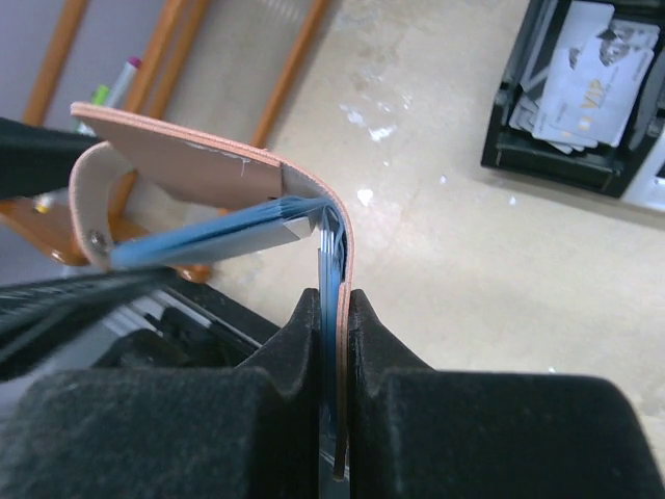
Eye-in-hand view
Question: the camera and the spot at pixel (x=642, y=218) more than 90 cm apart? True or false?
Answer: False

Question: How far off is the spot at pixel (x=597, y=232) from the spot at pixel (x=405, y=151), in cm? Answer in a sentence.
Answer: The estimated distance from the spot at pixel (x=597, y=232) to the spot at pixel (x=405, y=151) is 20.1 cm.

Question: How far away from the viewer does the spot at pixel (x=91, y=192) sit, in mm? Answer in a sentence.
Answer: From the viewpoint of this photo, the spot at pixel (x=91, y=192) is 147 mm away.

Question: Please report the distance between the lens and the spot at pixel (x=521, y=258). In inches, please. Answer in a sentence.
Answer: From the lens, the spot at pixel (x=521, y=258) is about 15.5 in away.

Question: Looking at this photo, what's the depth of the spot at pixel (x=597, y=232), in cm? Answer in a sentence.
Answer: The range from the camera to the spot at pixel (x=597, y=232) is 37.2 cm.

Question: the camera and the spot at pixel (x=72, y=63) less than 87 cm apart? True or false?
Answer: True

